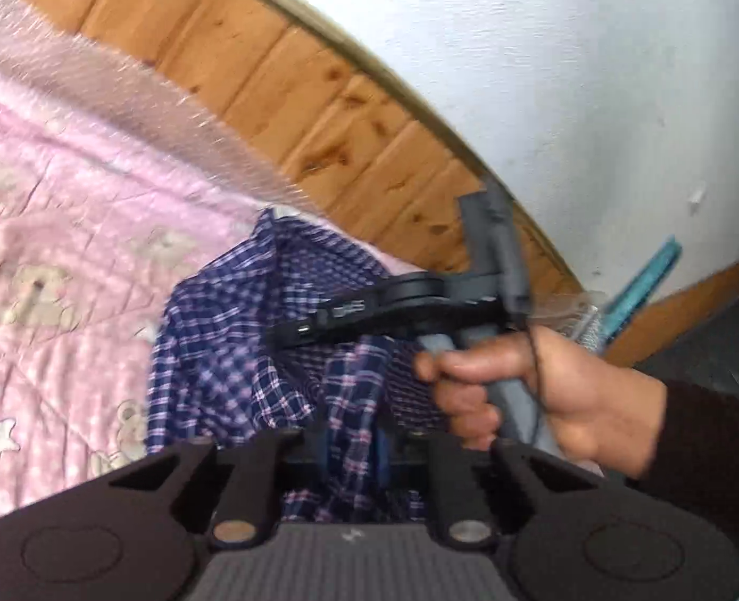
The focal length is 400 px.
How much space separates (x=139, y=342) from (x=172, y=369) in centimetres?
3.0

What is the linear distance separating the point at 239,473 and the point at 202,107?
1.129 ft

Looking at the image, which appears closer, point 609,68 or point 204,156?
point 204,156

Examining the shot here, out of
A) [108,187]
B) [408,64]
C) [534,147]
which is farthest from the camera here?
[534,147]

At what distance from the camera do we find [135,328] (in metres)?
0.216

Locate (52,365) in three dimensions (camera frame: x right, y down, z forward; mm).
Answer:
(-163, 31, 155)

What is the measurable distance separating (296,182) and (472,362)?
298mm

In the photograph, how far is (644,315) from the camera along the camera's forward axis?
1.321 meters

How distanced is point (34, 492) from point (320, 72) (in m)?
0.399

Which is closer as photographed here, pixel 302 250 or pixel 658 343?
pixel 302 250

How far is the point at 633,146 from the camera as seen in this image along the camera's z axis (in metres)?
0.625

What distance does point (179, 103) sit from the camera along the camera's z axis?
28.9 centimetres

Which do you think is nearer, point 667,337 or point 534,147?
point 534,147

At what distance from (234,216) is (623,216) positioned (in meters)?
0.832

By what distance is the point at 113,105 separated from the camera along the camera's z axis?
25.3cm

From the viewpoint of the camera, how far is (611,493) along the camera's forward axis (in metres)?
0.062

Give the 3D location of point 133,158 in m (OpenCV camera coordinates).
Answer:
(-0.204, -0.128, 0.289)

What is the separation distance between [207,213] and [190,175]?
0.040m

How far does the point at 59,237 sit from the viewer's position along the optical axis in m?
0.208

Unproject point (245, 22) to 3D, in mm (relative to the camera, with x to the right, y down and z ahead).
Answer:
(-107, -253, 282)

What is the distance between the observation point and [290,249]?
0.382 meters

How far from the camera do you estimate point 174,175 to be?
0.321 m

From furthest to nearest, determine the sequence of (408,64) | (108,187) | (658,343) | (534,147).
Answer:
1. (658,343)
2. (534,147)
3. (408,64)
4. (108,187)
